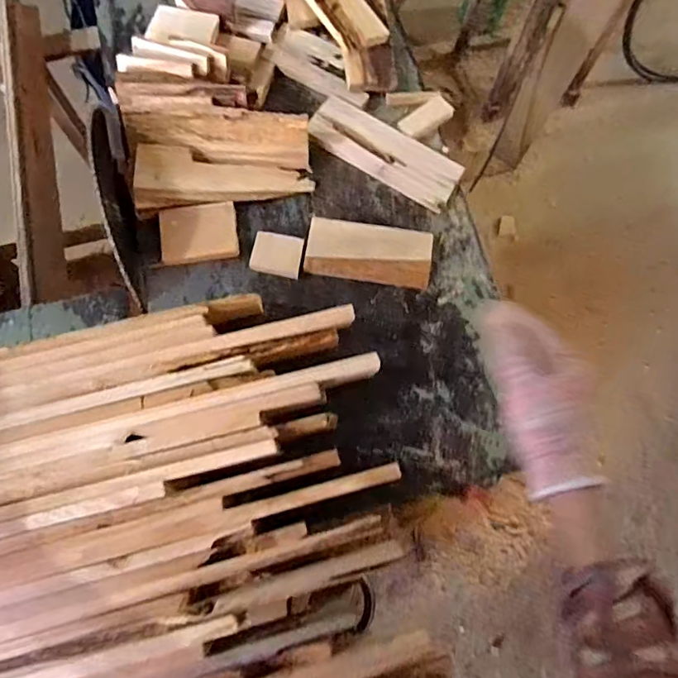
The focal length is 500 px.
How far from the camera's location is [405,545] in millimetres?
1218

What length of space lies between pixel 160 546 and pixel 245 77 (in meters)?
0.559

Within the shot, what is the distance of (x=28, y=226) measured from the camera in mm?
668

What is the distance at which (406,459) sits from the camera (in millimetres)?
544

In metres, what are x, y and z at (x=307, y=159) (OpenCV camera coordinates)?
(-0.040, -0.224, 0.627)

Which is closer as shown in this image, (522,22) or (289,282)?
(289,282)

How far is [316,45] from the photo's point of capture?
2.238ft

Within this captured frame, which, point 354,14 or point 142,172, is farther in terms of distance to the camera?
point 354,14

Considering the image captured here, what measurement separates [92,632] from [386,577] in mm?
915

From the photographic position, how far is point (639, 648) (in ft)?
1.086

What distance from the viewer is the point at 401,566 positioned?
122.2 cm

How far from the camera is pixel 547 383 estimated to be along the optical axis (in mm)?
398

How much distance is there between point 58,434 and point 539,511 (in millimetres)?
1129

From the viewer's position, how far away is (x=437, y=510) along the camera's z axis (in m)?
1.248

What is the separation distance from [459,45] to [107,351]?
1.604 m

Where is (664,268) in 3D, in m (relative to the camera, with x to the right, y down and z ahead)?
(0.900, -0.196, 1.391)

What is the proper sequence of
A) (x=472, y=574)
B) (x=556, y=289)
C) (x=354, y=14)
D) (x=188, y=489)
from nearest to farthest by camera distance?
(x=188, y=489), (x=354, y=14), (x=472, y=574), (x=556, y=289)

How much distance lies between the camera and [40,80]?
76.5 centimetres

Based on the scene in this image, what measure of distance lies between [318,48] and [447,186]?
266 millimetres

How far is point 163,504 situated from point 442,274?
39.6cm

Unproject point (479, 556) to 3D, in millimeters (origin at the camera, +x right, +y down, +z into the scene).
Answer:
(345, 531, 1231)

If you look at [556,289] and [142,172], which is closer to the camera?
[142,172]

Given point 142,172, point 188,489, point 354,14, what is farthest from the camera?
point 354,14
